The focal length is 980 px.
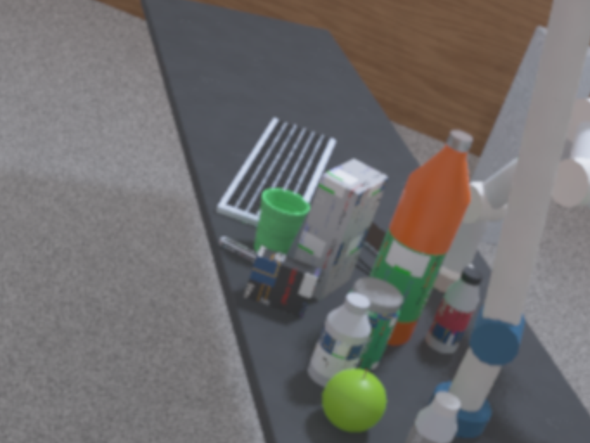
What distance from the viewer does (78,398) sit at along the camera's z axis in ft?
7.723

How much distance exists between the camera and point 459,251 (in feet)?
5.072

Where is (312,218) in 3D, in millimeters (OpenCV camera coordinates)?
(24, -3, 1400)

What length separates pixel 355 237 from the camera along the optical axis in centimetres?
143.6

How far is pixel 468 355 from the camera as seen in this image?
1.223 metres

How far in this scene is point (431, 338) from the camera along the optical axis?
55.57 inches

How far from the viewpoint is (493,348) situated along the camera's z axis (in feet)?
3.880

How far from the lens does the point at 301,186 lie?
1.717 metres

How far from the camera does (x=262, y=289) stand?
1374mm

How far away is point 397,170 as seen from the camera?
194.7cm
